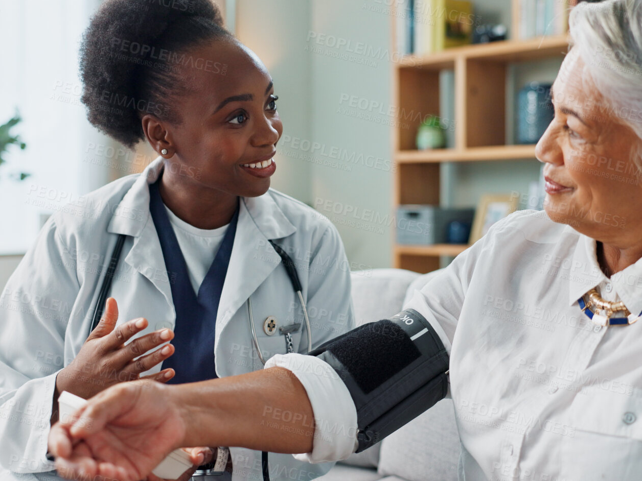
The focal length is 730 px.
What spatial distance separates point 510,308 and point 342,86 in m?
3.43

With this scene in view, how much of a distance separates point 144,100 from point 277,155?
115 inches

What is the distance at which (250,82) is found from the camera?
4.64ft

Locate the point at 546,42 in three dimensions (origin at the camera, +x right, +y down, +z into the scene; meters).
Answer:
(0.95, -0.83, 2.99)

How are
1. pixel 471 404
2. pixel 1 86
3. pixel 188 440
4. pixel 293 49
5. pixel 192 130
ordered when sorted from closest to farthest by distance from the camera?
pixel 188 440 < pixel 471 404 < pixel 192 130 < pixel 1 86 < pixel 293 49

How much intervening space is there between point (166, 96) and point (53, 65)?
2.56m

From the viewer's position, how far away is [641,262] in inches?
38.5

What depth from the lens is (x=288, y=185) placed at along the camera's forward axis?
4.55 meters

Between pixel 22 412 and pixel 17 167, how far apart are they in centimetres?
265

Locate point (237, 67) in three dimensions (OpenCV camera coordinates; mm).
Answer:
(-159, -333, 1410)

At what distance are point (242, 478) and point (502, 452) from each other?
21.1 inches

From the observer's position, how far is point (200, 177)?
1422mm

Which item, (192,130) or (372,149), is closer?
(192,130)

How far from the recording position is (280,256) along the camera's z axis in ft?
4.76

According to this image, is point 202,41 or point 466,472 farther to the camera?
point 202,41

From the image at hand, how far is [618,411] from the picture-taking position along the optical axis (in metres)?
0.91

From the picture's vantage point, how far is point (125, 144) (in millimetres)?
1630

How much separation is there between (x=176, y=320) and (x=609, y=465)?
2.68ft

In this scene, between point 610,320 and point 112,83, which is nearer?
point 610,320

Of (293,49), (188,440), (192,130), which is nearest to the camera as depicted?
(188,440)

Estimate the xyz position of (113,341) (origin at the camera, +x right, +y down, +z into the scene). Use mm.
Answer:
(-316, 155, 1139)

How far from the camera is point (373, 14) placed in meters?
4.14

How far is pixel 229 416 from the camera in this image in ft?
3.11
